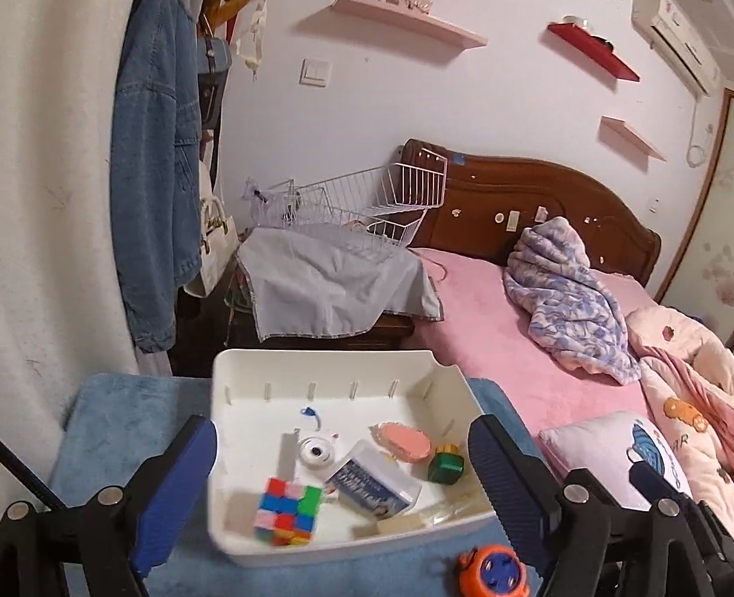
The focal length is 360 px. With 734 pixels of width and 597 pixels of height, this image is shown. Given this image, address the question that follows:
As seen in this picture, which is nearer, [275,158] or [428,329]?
[428,329]

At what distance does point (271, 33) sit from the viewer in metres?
0.863

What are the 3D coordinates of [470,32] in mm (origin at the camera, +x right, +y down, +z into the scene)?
(336, -824, 870)

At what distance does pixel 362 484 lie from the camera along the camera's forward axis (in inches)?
12.84

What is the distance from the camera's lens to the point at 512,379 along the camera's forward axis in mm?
800

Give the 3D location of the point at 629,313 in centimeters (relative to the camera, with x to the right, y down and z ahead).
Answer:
(120.1, 4.6, 133.3)

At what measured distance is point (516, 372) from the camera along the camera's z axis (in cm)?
83.2

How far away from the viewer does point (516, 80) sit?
1.111m

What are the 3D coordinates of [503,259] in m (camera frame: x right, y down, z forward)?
(0.547, -0.160, 1.371)

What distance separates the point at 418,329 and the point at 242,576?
793 millimetres

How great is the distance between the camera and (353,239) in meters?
1.043

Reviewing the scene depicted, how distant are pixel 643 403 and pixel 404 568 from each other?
1.017m

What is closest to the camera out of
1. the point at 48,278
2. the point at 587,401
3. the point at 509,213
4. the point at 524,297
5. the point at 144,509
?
the point at 144,509

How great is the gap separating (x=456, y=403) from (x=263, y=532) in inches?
11.40

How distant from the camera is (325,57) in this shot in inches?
37.50

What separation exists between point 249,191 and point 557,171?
1184mm

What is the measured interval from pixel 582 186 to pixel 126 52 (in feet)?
5.360

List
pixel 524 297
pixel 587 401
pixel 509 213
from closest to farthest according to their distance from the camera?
pixel 587 401 → pixel 524 297 → pixel 509 213

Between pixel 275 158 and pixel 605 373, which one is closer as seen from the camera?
pixel 605 373

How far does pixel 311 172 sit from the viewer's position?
115.1 centimetres

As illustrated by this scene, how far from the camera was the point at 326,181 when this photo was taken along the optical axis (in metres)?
1.180

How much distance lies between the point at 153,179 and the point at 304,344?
55.9cm
